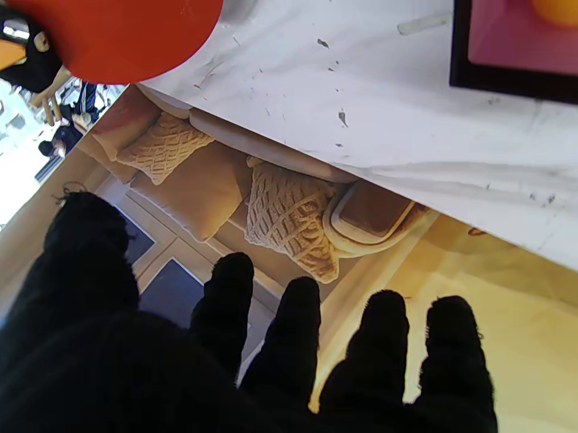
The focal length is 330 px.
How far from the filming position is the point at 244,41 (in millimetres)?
366

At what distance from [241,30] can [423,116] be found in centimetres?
21.0

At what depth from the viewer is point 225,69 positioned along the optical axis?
44.3 cm

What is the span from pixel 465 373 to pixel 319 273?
40.2cm

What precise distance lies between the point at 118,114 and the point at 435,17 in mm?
876

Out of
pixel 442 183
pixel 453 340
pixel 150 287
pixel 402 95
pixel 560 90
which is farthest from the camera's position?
pixel 150 287

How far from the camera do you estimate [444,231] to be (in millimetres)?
491

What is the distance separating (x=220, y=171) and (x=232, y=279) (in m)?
0.605

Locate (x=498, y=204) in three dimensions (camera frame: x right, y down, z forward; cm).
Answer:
(20.5, -1.2, 34.6)

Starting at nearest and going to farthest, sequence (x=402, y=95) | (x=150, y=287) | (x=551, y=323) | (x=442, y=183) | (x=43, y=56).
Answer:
(x=43, y=56)
(x=402, y=95)
(x=442, y=183)
(x=551, y=323)
(x=150, y=287)

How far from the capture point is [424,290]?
45.7cm

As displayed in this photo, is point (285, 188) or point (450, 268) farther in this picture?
point (285, 188)

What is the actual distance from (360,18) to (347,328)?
1.191ft

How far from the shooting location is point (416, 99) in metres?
0.294

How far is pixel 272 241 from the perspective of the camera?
0.563m

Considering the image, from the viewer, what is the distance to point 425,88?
10.96 inches

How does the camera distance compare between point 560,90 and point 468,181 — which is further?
point 468,181

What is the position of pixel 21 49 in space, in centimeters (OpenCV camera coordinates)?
(-18.5, -11.6, 20.8)

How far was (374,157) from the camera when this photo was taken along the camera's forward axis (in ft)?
1.337

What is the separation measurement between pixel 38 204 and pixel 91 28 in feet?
2.643

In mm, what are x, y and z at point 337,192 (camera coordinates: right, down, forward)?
(82, -41, 585)

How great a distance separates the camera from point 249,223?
0.600 m

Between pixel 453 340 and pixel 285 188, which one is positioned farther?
pixel 285 188
